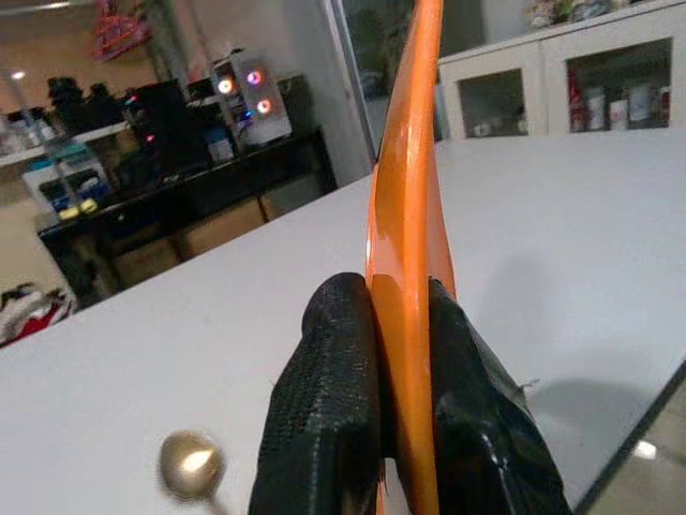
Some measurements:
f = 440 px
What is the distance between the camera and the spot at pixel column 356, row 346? I'd estimate 68 millimeters.
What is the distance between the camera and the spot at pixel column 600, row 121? I'd estimate 1123 millimeters.
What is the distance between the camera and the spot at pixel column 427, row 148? I'd estimate 68 millimeters.
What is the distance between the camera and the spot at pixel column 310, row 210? I'd estimate 828 millimeters.
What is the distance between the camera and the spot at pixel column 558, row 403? I'd estimate 268 millimeters.
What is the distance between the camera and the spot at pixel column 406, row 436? I'd estimate 63 millimeters.
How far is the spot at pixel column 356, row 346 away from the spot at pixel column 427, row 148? Just about 32 millimeters.
